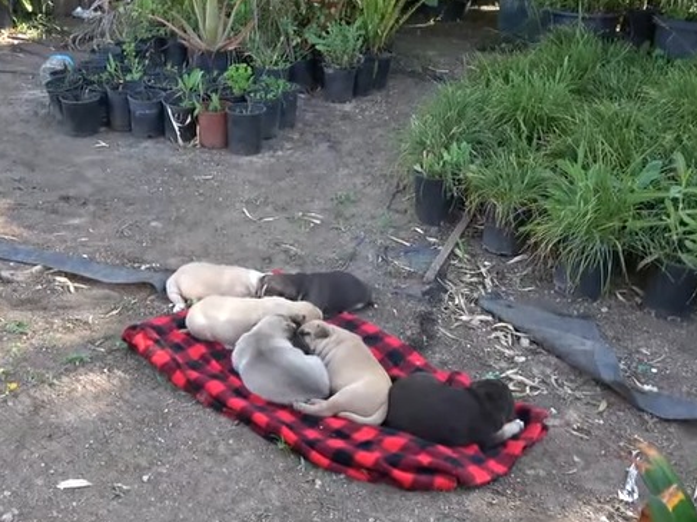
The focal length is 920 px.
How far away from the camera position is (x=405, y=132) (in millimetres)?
4748

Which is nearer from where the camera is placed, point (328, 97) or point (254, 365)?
point (254, 365)

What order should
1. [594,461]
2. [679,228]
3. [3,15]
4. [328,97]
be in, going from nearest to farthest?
[594,461], [679,228], [328,97], [3,15]

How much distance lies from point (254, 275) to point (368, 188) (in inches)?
54.0

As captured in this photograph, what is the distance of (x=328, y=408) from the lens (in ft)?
9.15

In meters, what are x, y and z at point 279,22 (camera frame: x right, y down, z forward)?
(-0.44, -1.53, 5.88)

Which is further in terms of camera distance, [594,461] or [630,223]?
[630,223]

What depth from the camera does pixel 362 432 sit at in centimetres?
274

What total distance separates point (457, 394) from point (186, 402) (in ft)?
2.78

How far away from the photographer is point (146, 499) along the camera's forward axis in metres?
2.48

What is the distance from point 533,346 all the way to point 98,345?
156 centimetres

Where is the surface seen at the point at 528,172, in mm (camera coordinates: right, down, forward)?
(748, -369, 3896)

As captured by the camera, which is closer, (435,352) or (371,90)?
(435,352)

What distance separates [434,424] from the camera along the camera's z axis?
8.93 ft

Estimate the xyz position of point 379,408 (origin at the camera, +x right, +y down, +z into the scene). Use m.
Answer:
(0.09, 0.44, 2.79)

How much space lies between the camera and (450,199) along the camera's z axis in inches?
164

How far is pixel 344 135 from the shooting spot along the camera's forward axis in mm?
5342

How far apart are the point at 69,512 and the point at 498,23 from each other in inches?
232

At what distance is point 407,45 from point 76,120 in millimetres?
2959

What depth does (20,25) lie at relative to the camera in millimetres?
7480

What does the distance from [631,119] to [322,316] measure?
1.91 meters

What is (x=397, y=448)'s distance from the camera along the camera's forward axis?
8.76 feet

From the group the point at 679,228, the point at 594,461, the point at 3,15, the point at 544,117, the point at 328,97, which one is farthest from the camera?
the point at 3,15
